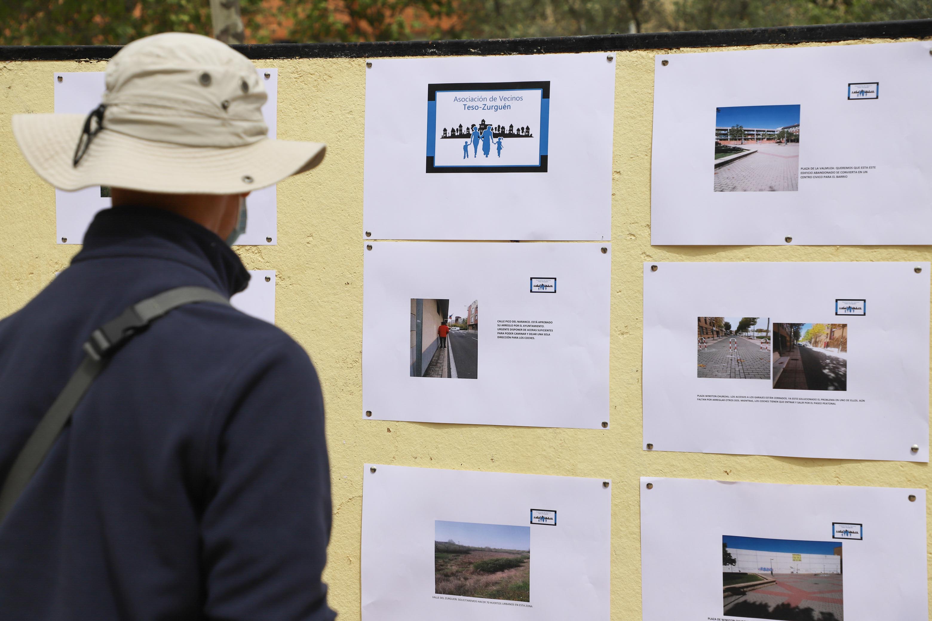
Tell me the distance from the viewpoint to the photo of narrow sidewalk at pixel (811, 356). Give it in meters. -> Around 1.39 metres.
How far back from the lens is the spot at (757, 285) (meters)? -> Its depth is about 1.40 metres.
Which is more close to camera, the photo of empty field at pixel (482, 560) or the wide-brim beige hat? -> The wide-brim beige hat is nearer the lens.
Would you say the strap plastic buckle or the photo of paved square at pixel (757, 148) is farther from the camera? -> The photo of paved square, it's more distant.
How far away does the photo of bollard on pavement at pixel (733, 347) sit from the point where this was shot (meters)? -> Depth: 1.41 metres.
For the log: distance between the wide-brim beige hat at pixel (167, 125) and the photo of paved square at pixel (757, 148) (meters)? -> Close to 0.84 metres.
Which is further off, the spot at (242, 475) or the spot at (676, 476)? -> My answer is the spot at (676, 476).
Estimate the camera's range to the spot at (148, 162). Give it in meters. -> Close to 0.93 metres.
